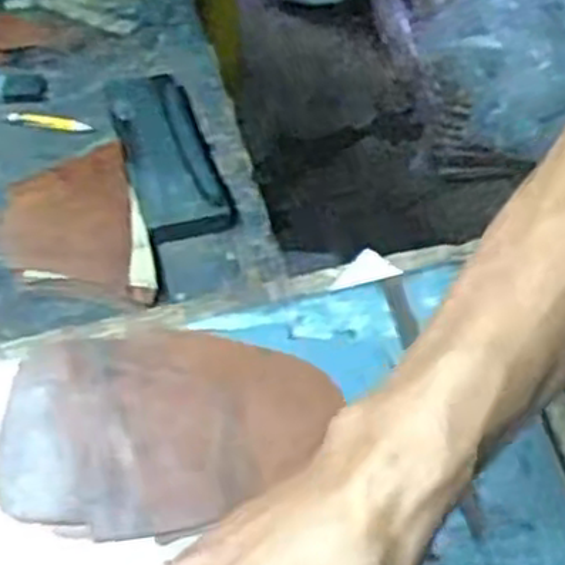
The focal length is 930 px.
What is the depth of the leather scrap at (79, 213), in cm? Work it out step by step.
Endpoints: (113, 140), (112, 297)
True span: about 9.4 cm
Span in pixels = sqrt((113 - 112)^2 + (297 - 140)^2) = 157 px
Distance from the camera = focal length * true span / span in pixels = 930 * 9.4 / 157 = 55.7 cm
